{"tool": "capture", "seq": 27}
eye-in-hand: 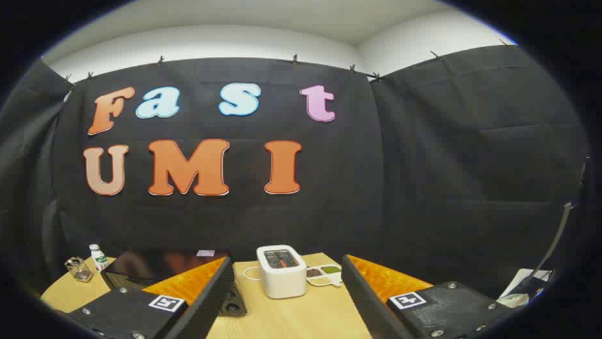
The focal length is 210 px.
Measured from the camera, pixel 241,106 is 90.2 cm away.
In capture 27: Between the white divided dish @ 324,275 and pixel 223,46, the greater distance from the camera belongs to pixel 223,46.
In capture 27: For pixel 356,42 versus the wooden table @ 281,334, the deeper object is pixel 356,42.
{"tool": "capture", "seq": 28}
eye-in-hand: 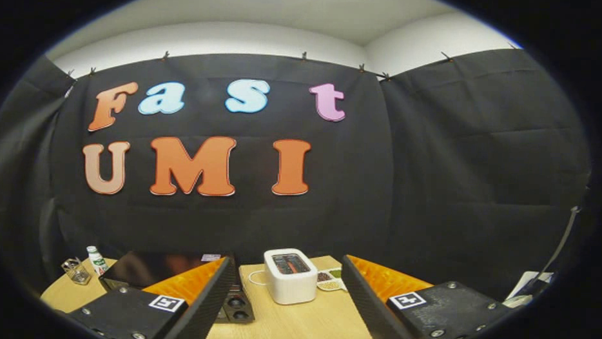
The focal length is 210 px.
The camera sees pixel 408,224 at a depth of 96.0 cm.
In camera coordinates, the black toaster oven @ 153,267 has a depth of 39.9 cm.
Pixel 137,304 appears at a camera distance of 4.7 cm.
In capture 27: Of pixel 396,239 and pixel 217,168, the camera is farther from pixel 396,239.
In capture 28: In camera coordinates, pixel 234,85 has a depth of 85.9 cm.
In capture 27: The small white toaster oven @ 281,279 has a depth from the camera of 51.3 cm.
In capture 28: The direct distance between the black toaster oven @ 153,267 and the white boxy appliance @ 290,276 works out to 39.4 cm.
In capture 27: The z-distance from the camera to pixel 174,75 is 80.9 cm.
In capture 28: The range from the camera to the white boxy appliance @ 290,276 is 48.7 cm.
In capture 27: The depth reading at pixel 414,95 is 96.7 cm.
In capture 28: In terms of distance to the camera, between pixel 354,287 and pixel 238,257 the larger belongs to pixel 238,257.
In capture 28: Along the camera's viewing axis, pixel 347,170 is 97.8 cm out.
